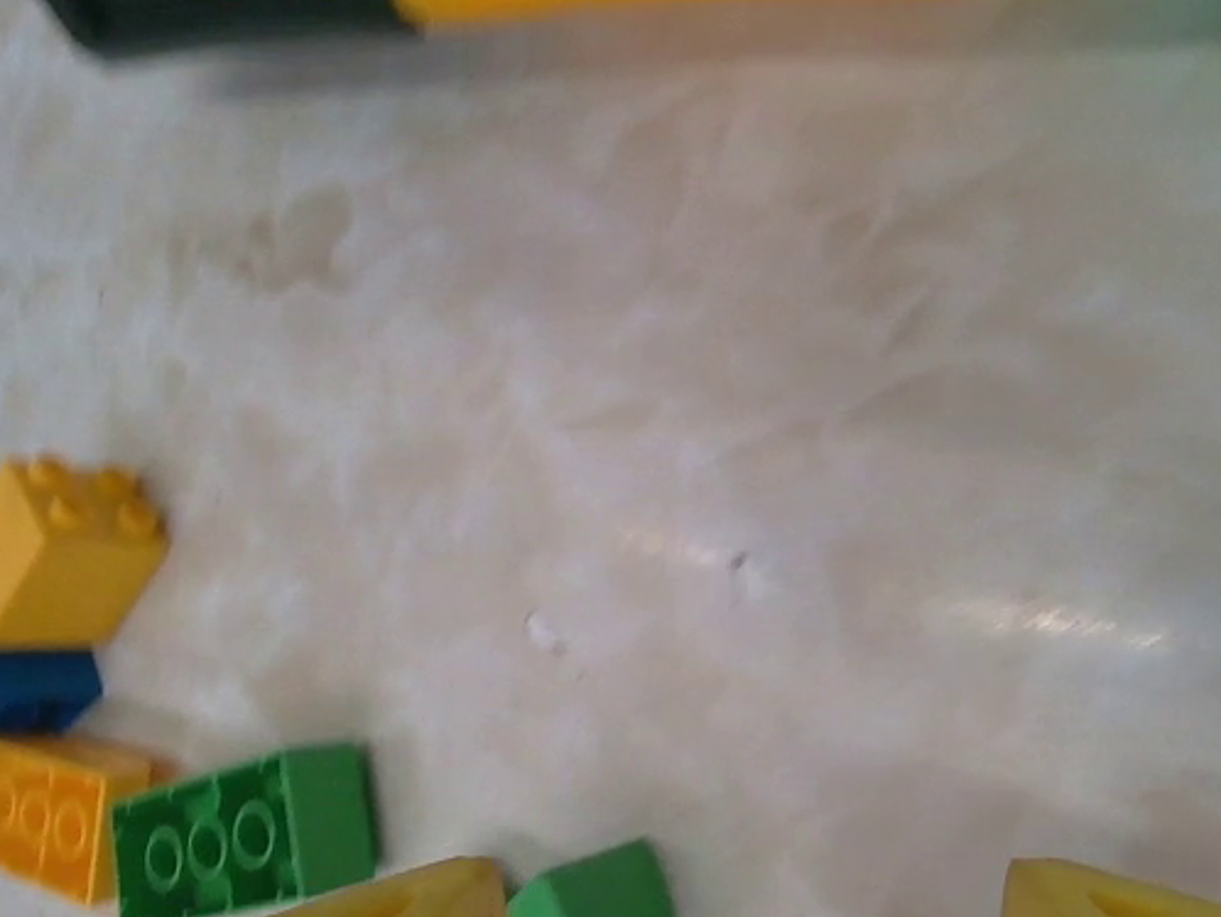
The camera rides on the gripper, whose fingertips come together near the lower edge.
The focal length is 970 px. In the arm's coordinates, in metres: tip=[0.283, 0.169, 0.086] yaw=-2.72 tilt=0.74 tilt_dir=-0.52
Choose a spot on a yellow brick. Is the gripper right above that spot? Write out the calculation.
Yellow brick: pixel (64, 545)
Where the gripper would land: (966, 806)
Error right in the picture ≈ -0.218 m
Error up in the picture ≈ 0.055 m
Picture right, in the arm's axes = (cos(yaw), sin(yaw)) = (cos(-2.72), sin(-2.72)) = (-0.912, -0.409)
Picture up, in the arm's axes = (-sin(yaw), cos(yaw)) = (0.409, -0.912)
Move = error right × picture right + error up × picture up = -0.218 × (-0.912, -0.409) + 0.055 × (0.409, -0.912) = (0.221, 0.039) m
New position = tip + move = (0.283, 0.169) + (0.221, 0.039) = (0.504, 0.208) m
Distance to move = √(0.221² + 0.039²) = 0.224 m
Lined up (within 0.02 m)? 0.224 ≥ 0.02, so no
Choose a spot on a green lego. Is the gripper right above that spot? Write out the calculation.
Green lego: pixel (275, 827)
Where the gripper would land: (966, 806)
Error right in the picture ≈ -0.143 m
Error up in the picture ≈ -0.010 m
Picture right, in the arm's axes = (cos(yaw), sin(yaw)) = (cos(-2.72), sin(-2.72)) = (-0.912, -0.409)
Picture up, in the arm's axes = (-sin(yaw), cos(yaw)) = (0.409, -0.912)
Move = error right × picture right + error up × picture up = -0.143 × (-0.912, -0.409) + (-0.010) × (0.409, -0.912) = (0.126, 0.068) m
New position = tip + move = (0.283, 0.169) + (0.126, 0.068) = (0.409, 0.237) m
Distance to move = √(0.126² + 0.068²) = 0.143 m
Lined up (within 0.02 m)? 0.143 ≥ 0.02, so no
